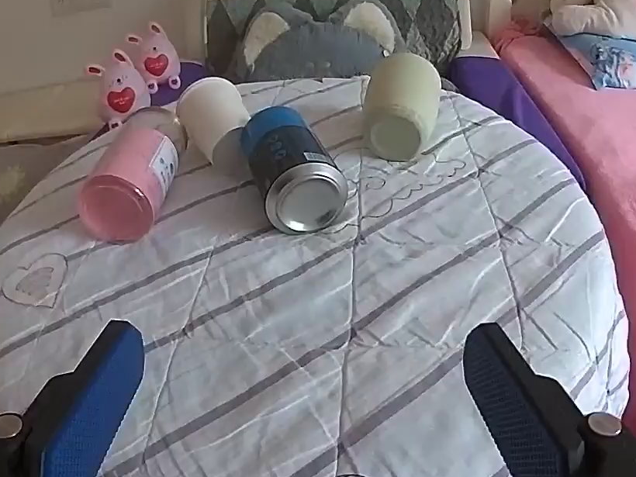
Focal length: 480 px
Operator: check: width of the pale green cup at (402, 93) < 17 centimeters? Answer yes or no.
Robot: Yes.
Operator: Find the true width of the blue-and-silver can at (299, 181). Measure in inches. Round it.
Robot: The blue-and-silver can at (299, 181): about 2 inches.
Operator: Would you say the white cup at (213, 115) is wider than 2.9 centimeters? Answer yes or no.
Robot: Yes.
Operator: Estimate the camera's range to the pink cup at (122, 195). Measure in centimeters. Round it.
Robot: Approximately 36 centimeters.
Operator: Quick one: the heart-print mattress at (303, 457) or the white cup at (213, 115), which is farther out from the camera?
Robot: The white cup is farther.
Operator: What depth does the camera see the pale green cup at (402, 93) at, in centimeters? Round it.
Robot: 43 centimeters, roughly.
